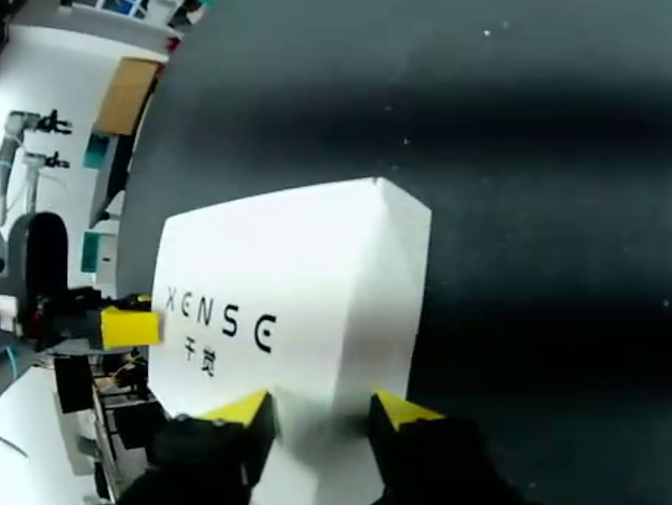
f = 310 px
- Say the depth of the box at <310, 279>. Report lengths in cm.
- ~10.1 centimeters.
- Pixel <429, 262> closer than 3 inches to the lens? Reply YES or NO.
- NO.
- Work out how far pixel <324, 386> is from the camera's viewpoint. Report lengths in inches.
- ~3.5 inches.
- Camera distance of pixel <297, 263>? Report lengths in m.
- ~0.107 meters.
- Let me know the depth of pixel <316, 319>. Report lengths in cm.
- ~9.7 centimeters.
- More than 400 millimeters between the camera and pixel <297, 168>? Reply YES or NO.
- NO.
